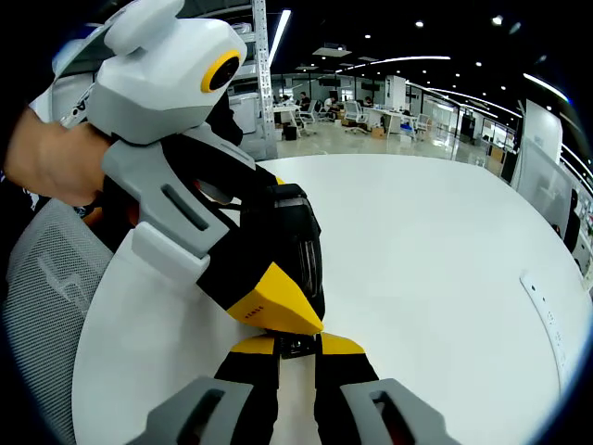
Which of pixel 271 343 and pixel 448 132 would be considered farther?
pixel 448 132

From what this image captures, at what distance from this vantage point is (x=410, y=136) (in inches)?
144.30

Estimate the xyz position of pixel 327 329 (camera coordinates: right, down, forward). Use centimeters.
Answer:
(2.2, 6.8, 13.2)

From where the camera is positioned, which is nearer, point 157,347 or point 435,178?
point 157,347

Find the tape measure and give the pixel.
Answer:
(296, 250)

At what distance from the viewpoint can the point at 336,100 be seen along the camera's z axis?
4639 mm

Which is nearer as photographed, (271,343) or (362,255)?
(271,343)

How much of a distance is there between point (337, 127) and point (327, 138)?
0.972 m

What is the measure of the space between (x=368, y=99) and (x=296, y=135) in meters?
3.090

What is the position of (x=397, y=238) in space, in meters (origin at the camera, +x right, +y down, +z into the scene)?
(0.114, 0.002, 0.205)

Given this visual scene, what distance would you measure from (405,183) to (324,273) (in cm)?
27.0

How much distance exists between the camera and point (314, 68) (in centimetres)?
416.9

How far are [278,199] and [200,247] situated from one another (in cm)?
5.0

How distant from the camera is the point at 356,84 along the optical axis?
4.442m

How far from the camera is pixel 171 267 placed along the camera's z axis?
0.060m

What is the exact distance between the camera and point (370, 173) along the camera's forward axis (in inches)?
13.89

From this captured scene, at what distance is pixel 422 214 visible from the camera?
241 millimetres

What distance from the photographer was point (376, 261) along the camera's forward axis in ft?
0.594
